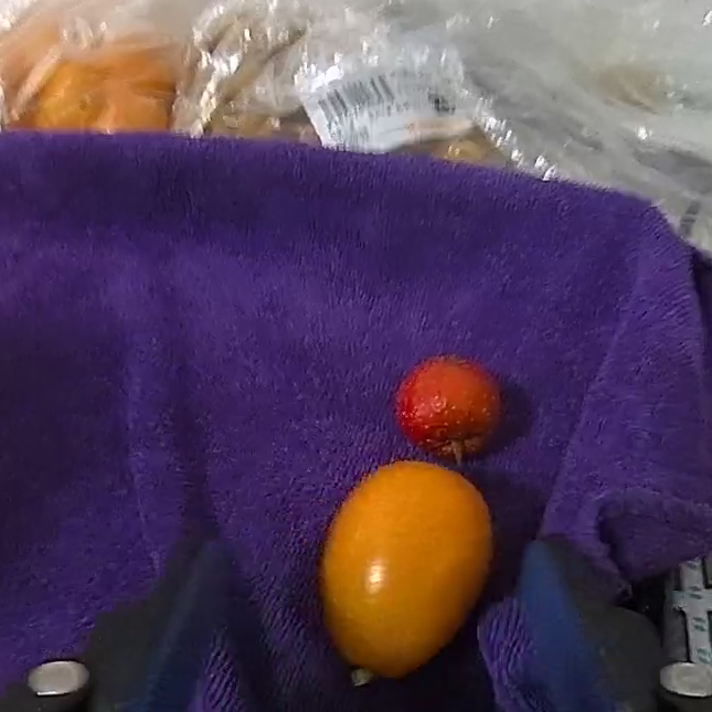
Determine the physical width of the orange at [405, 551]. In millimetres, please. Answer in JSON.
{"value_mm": 30}
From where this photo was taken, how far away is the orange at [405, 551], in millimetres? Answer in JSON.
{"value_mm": 118}
